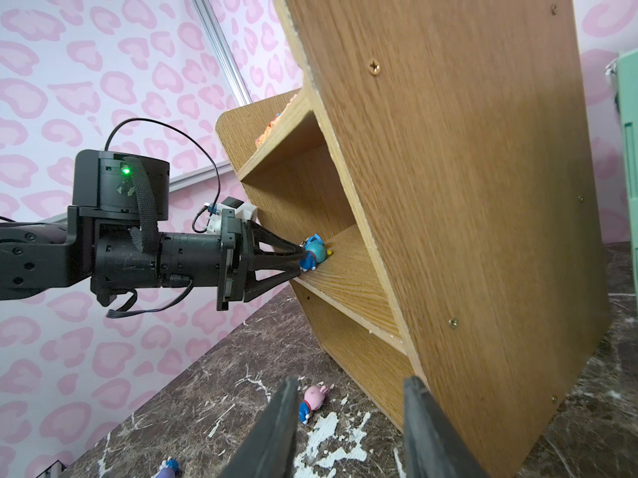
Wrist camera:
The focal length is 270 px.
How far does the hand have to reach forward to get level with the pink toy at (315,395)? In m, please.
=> 0.182 metres more.
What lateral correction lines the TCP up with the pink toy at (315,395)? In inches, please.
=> I'd say 1.9 inches to the left.
